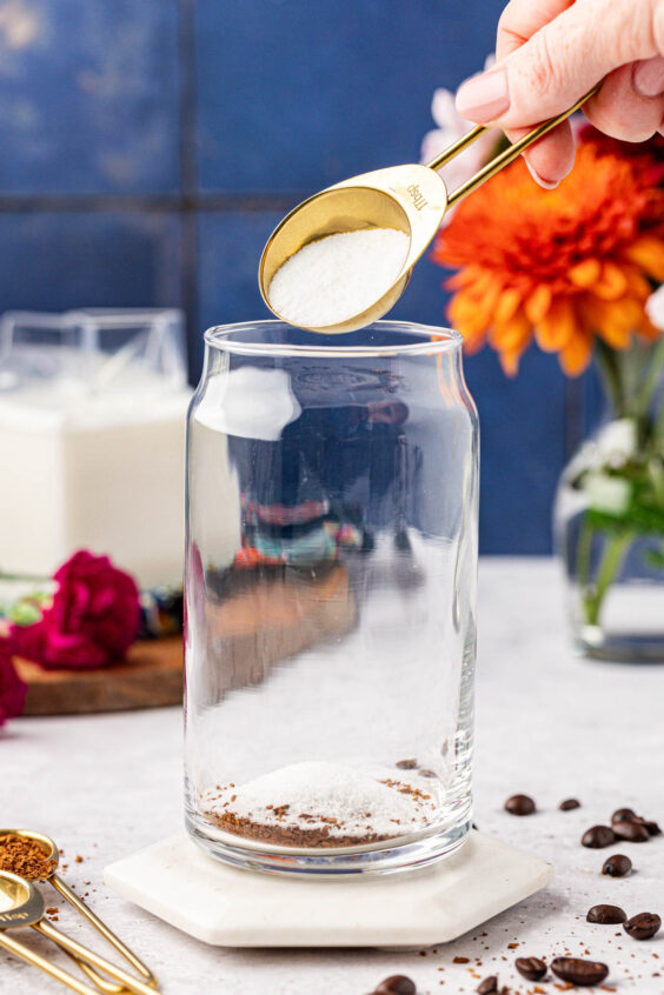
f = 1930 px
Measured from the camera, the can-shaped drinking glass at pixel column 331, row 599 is 470 millimeters away.
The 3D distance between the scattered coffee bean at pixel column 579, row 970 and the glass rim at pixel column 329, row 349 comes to 156 millimeters.
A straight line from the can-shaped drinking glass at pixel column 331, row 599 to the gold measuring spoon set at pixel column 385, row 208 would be 99 millimeters long.
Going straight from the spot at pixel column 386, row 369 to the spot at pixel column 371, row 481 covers 27 millimeters.
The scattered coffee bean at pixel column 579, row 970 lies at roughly 444 millimeters from the camera.
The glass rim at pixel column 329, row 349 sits 460 millimeters from the camera.
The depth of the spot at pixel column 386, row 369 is 464 millimeters.
